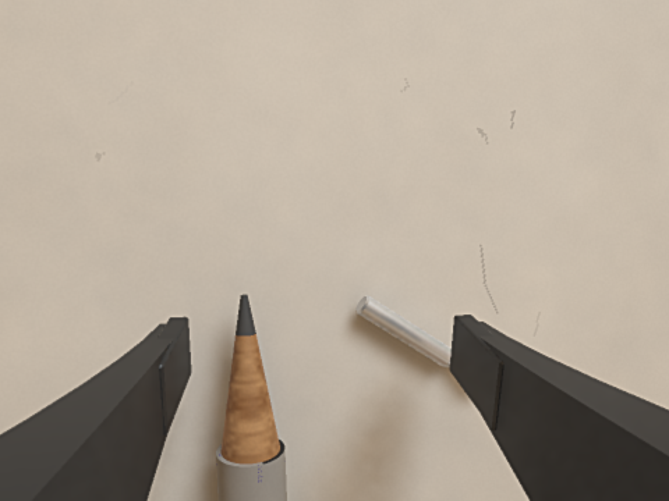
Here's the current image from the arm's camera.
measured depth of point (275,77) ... 0.13 meters.
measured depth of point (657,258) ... 0.17 meters.
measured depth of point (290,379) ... 0.14 meters.
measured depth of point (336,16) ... 0.14 meters.
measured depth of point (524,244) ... 0.15 meters.
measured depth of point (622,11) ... 0.16 meters.
